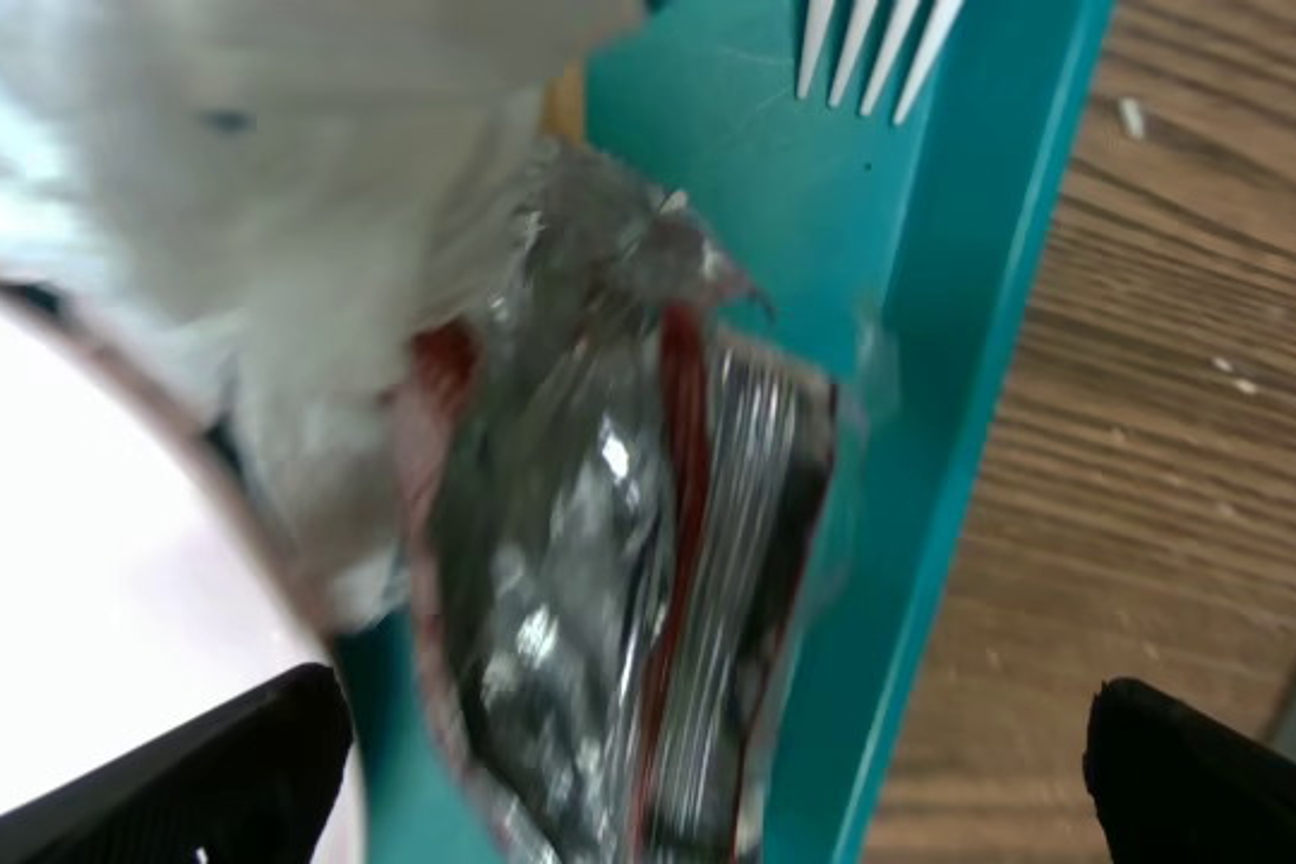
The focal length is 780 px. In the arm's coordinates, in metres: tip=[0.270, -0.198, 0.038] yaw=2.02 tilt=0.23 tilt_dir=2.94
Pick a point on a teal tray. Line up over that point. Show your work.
Teal tray: at (870, 214)
Where the gripper would land: (712, 710)
Error right in the image ≈ 0.030 m
Error up in the image ≈ 0.059 m
Image right, in the arm's axes = (cos(yaw), sin(yaw)) = (cos(2.02), sin(2.02)) = (-0.434, 0.901)
Image up, in the arm's axes = (-sin(yaw), cos(yaw)) = (-0.901, -0.434)
Move = error right × image right + error up × image up = 0.030 × (-0.434, 0.901) + 0.059 × (-0.901, -0.434) = (-0.066, 0.001) m
Target = tip + move = (0.270, -0.198) + (-0.066, 0.001) = (0.204, -0.197) m
Length of the move = √((-0.066)² + 0.001²) = 0.066 m
Lined up already (within 0.02 m)? 0.066 ≥ 0.02, so no
